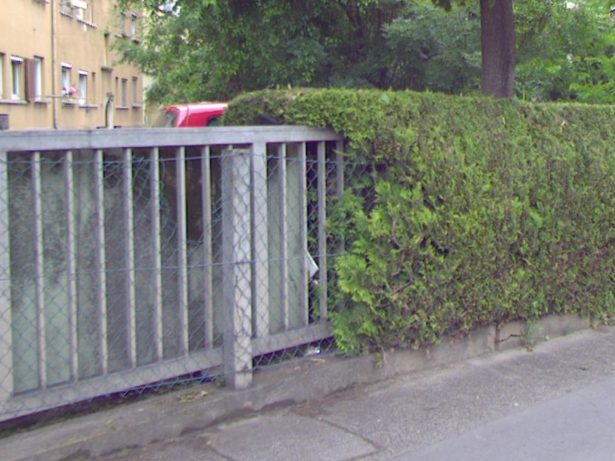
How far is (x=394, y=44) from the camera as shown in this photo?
1351 centimetres

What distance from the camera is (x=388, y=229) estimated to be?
4.45m

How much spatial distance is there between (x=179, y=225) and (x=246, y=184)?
0.37m

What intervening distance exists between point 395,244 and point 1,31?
19123 mm

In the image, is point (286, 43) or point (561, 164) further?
point (286, 43)

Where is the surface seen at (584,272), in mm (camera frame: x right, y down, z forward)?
(1961, 280, 5896)

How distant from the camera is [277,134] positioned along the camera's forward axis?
13.6 ft

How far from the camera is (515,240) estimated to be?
206 inches

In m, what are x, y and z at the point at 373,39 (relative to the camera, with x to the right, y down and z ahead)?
(1.15, -3.14, 13.95)

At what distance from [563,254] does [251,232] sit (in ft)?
8.57

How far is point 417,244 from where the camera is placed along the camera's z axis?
4.56m

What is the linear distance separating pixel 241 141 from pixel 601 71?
40.2 feet

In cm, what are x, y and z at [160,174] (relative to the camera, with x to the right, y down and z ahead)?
(-66, -24, 368)

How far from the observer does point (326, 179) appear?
4382 mm

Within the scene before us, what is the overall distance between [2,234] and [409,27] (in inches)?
391

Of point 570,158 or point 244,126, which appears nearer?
point 244,126

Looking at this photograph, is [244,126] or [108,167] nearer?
[108,167]

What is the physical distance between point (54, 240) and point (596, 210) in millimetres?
3808

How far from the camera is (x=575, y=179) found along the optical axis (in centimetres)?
560

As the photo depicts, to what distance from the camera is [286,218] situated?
442cm

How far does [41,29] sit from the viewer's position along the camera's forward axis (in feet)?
81.4

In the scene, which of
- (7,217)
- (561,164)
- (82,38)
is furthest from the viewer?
(82,38)

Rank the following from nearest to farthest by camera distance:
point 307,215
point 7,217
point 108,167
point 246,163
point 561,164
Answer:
point 7,217
point 108,167
point 246,163
point 307,215
point 561,164
